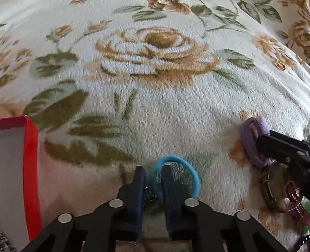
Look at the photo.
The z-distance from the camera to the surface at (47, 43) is seventeen centimetres.
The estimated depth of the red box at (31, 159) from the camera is ten centimetres.
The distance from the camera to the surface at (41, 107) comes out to fourteen centimetres.
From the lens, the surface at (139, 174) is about eleven centimetres away.
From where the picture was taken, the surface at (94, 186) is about twelve centimetres away.
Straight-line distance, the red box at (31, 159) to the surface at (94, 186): five centimetres.
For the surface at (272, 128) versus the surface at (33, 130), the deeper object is the surface at (272, 128).
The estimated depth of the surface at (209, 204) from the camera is twelve centimetres.
